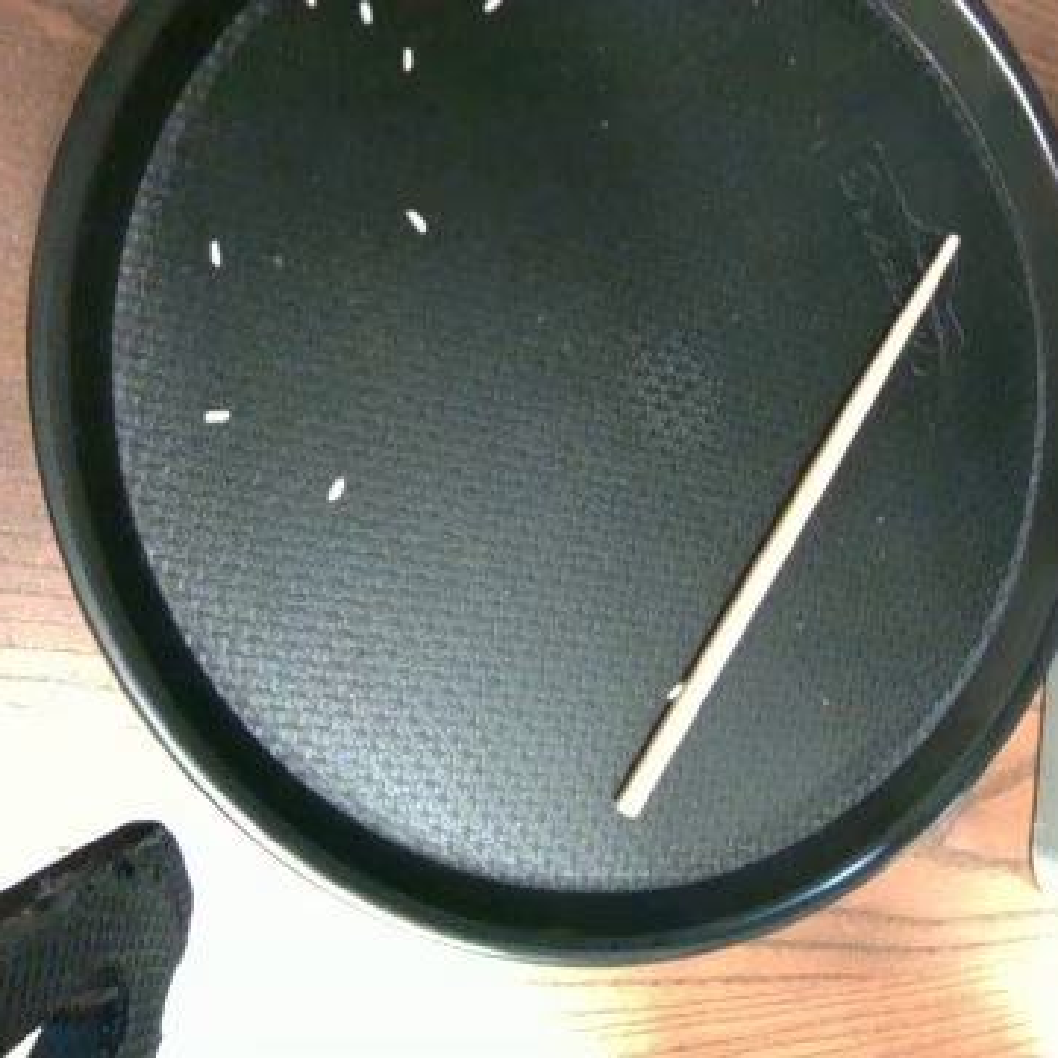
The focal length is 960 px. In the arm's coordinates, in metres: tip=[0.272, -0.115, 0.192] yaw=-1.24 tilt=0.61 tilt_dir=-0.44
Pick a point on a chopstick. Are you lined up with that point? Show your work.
Chopstick: at (680, 715)
Going straight down, the gripper lands at: (334, 625)
Error right in the picture ≈ 0.111 m
Error up in the picture ≈ -0.035 m
Picture right, in the arm's axes = (cos(yaw), sin(yaw)) = (cos(-1.24), sin(-1.24)) = (0.325, -0.946)
Picture up, in the arm's axes = (-sin(yaw), cos(yaw)) = (0.946, 0.325)
Move = error right × picture right + error up × picture up = 0.111 × (0.325, -0.946) + (-0.035) × (0.946, 0.325) = (0.003, -0.116) m
Goal = tip + move = (0.272, -0.115) + (0.003, -0.116) = (0.275, -0.231) m
Length of the move = √(0.003² + (-0.116)²) = 0.116 m
Lined up (within 0.02 m)? 0.116 ≥ 0.02, so no
